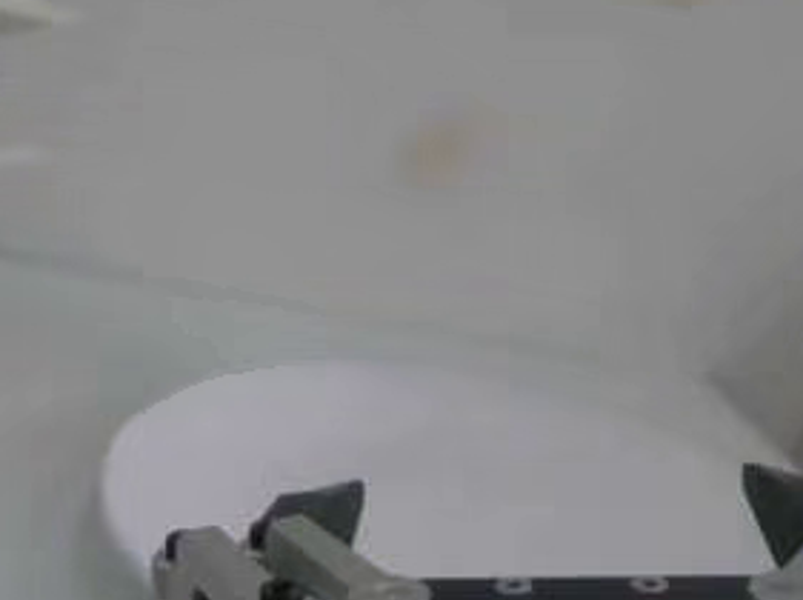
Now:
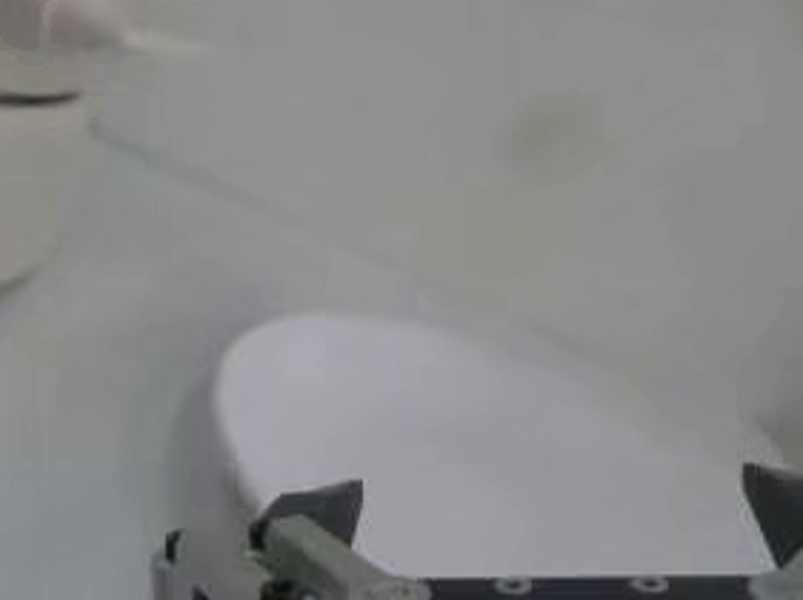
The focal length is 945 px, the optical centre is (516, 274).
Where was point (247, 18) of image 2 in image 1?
[118, 107]
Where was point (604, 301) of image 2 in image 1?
[530, 297]
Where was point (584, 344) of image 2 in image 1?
[521, 342]
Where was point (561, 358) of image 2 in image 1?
[499, 362]
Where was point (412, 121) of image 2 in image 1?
[302, 168]
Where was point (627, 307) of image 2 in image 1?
[554, 297]
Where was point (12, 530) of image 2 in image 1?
out of view
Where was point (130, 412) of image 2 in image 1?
[35, 514]
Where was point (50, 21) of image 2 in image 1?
out of view
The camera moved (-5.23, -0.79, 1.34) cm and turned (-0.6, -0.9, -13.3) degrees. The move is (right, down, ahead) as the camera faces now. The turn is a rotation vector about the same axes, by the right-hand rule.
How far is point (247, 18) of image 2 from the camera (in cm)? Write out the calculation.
Same point in image 1: (118, 107)
Lens distortion: small
Corrected for the turn = (118, 107) rotated by (0.6, 0.9, 13.3) degrees = (184, 13)
Parallax in x = 184 - 247 = -63 px
Pixels from centre = 184 - 516 = -332 px
Depth = (focal length * move right - pixels from centre * move ahead) / parallax = (945 * (-5.23) - (-332) * 1.34) / (-63) = (-4942.35 - (-444.88)) / (-63) = -4497.47 / (-63) = 71.4 cm
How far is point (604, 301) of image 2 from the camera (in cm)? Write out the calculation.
Same point in image 1: (530, 297)
Lens distortion: small
Corrected for the turn = (530, 297) rotated by (0.6, 0.9, 13.3) degrees = (540, 292)
Parallax in x = 540 - 604 = -64 px
Pixels from centre = 540 - 516 = 24 px
Depth = (focal length * move right - pixels from centre * move ahead) / parallax = (945 * (-5.23) - 24 * 1.34) / (-64) = (-4942.35 - 32.16) / (-64) = -4974.51 / (-64) = 77.7 cm
